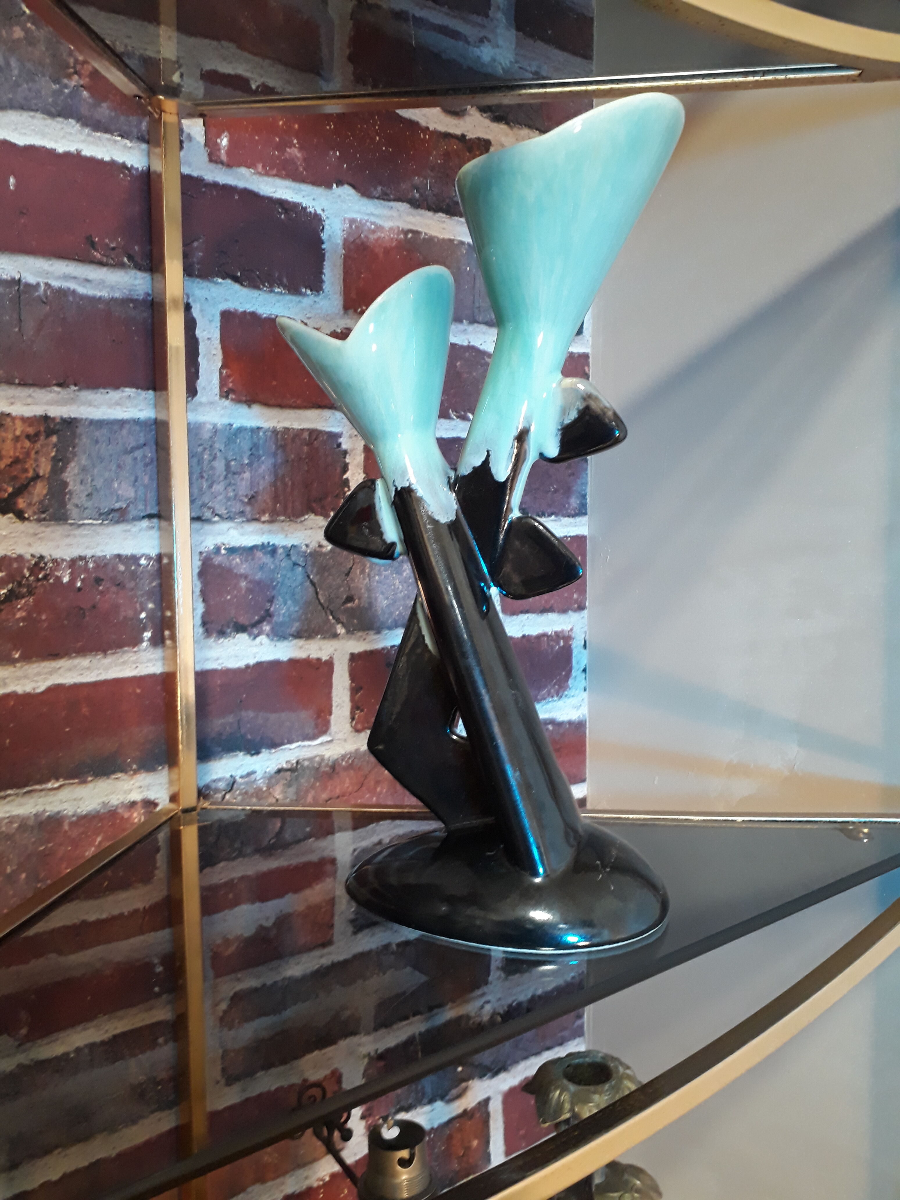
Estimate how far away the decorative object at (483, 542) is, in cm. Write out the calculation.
Endpoints: (533, 139), (516, 956)
Actual size ≈ 37.4 cm
Apparent size = √((533 - 516)² + (956 - 139)²) = 817 px
Focal length ≈ 930 px
Depth = focal length × actual size / apparent size = 930 × 37.4 / 817 = 42.6 cm
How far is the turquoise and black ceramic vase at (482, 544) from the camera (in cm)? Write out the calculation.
Endpoints: (488, 153), (472, 945)
Actual size ≈ 33.8 cm
Apparent size = √((488 - 472)² + (945 - 153)²) = 792 px
Depth = focal length × actual size / apparent size = 930 × 33.8 / 792 = 39.7 cm
